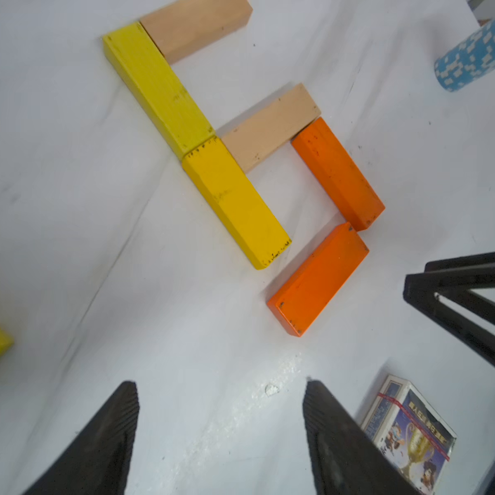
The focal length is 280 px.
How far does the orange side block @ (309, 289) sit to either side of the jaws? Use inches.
right by 2.4 inches

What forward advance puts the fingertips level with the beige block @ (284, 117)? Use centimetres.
16.8 centimetres

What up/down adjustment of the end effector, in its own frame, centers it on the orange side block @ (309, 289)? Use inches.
down by 1.2 inches

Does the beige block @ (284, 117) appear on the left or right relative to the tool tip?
right

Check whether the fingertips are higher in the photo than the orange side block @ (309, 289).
no

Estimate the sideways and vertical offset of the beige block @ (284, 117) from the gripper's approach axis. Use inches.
right by 1.9 inches, then up by 2.8 inches

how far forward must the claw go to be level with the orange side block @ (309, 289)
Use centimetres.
9.9 centimetres

